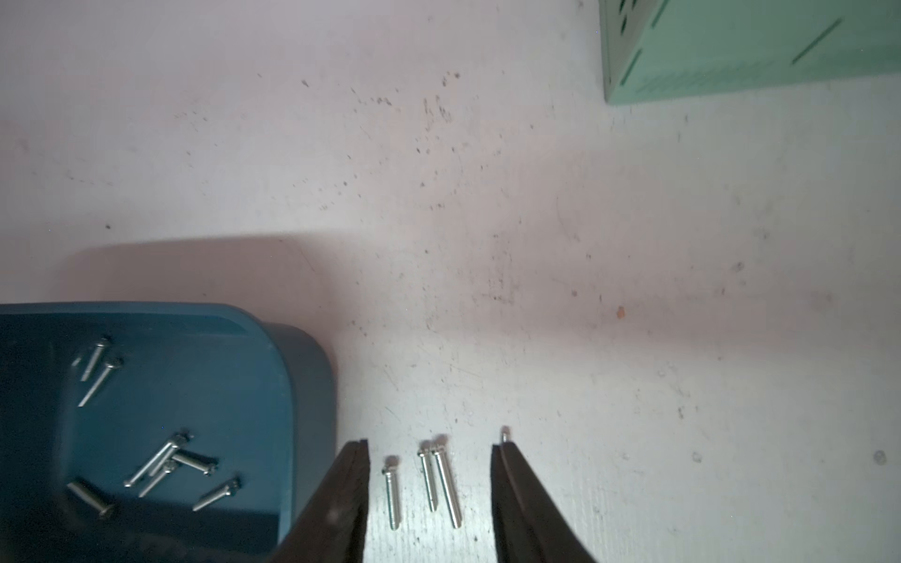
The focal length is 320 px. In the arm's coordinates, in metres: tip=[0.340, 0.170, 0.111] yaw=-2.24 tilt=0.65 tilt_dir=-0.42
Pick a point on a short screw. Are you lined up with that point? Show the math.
Short screw: pixel (104, 343)
Going straight down, the gripper lands at: (468, 397)
Offset right in the image ≈ -0.279 m
Offset up in the image ≈ 0.028 m
Image right, in the arm's axes = (cos(yaw), sin(yaw)) = (cos(-2.24), sin(-2.24)) = (-0.620, -0.784)
Image up, in the arm's axes = (-sin(yaw), cos(yaw)) = (0.784, -0.620)
Move = offset right × image right + offset up × image up = -0.279 × (-0.620, -0.784) + 0.028 × (0.784, -0.620) = (0.195, 0.201) m
Target = tip + move = (0.340, 0.170) + (0.195, 0.201) = (0.535, 0.371) m
Distance to move = √(0.195² + 0.201²) = 0.280 m
Lined up (within 0.02 m)? 0.280 ≥ 0.02, so no
